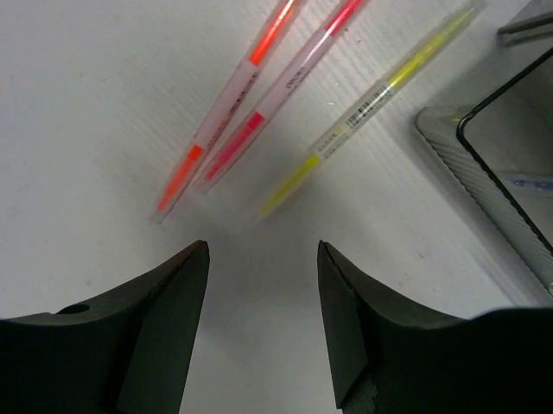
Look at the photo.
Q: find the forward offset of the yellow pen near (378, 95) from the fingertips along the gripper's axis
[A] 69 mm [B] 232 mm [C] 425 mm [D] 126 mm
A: [A] 69 mm
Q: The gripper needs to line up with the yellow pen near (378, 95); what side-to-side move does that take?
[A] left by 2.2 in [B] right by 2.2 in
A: [B] right by 2.2 in
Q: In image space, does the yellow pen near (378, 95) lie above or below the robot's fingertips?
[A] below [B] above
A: [B] above
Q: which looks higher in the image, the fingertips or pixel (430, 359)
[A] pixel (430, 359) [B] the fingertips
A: [B] the fingertips
